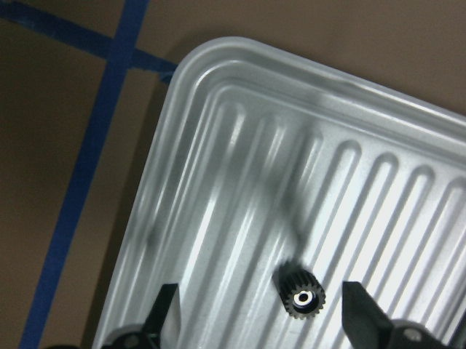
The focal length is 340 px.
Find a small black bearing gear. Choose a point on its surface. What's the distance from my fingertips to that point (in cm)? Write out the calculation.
Where the fingertips would meet: at (259, 296), depth ≈ 16.0 cm
Small black bearing gear: at (301, 292), depth ≈ 17.0 cm
Forward = object depth - fingertip depth = 17.0 - 16.0 = 1.0 cm
Right of the fingertips ≈ 2.2 cm
Down from the fingertips ≈ 0.2 cm
Distance = sqrt(forward^2 + right^2 + down^2) = sqrt(1.0^2 + 2.2^2 + 0.2^2) = 2.4 cm
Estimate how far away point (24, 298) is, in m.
0.176
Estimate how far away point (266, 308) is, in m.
0.181
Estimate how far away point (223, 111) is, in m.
0.159
